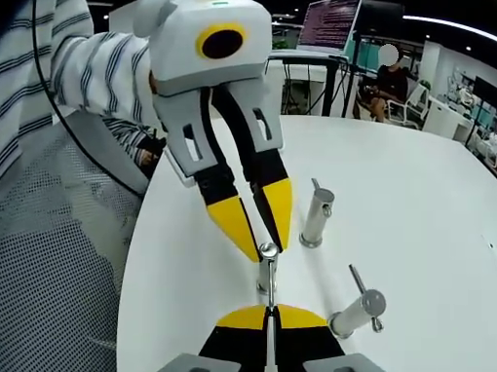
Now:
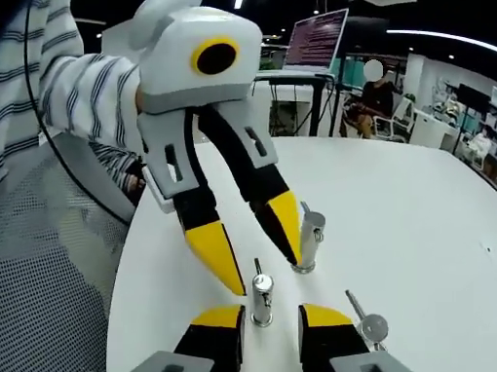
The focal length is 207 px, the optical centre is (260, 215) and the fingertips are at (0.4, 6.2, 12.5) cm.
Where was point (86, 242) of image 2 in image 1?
[98, 216]
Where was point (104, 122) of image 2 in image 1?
[121, 97]
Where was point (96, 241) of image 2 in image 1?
[108, 215]
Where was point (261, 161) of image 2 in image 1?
[265, 144]
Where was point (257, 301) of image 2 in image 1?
[263, 269]
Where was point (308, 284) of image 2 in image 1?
[314, 259]
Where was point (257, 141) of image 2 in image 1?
[265, 123]
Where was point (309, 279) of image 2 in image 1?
[315, 254]
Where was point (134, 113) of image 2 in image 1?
[149, 91]
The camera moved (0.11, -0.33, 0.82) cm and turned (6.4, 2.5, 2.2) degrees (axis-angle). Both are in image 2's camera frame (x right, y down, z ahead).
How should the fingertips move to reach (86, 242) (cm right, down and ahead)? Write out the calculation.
In image 1: (98, 216)
Lens distortion: too large to triangulate
Depth by eye ≈ 18.5 cm
Right of the camera ≈ -21.4 cm
Down from the camera ≈ 3.4 cm
From the fingertips = (right, down, depth) - fingertips = (-21.4, 3.4, 18.5) - (0.4, 6.2, 12.5) = (-21.8, -2.8, 6.0) cm
Between the fingers? no
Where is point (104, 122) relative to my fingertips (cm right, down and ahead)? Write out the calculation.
In image 1: (121, 97)
Lens distortion: too large to triangulate
Depth by eye ≈ 13.6 cm
Right of the camera ≈ -14.4 cm
Down from the camera ≈ -8.6 cm
From the fingertips = (right, down, depth) - fingertips = (-14.4, -8.6, 13.6) - (0.4, 6.2, 12.5) = (-14.8, -14.8, 1.1) cm
Between the fingers? no
